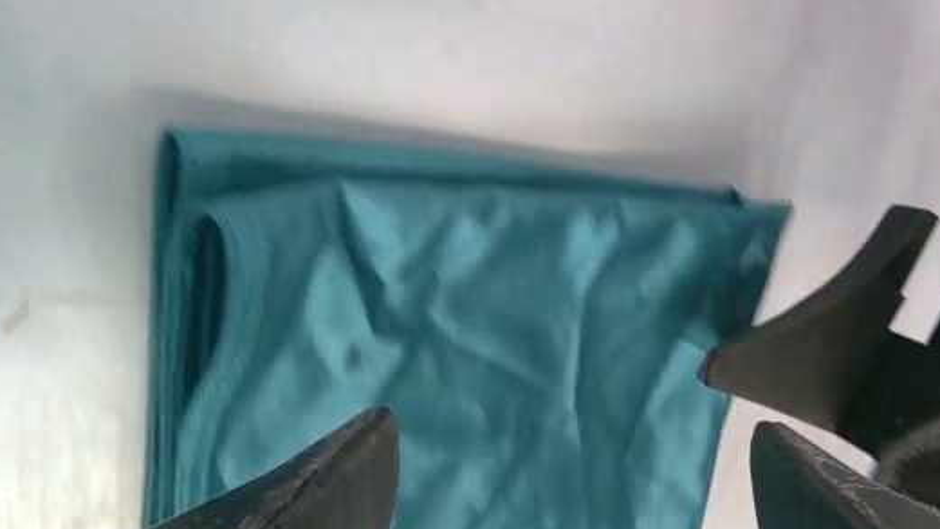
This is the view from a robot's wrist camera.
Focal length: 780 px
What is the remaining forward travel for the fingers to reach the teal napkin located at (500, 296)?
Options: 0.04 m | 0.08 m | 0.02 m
0.08 m
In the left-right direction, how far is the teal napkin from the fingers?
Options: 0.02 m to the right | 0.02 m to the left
0.02 m to the left
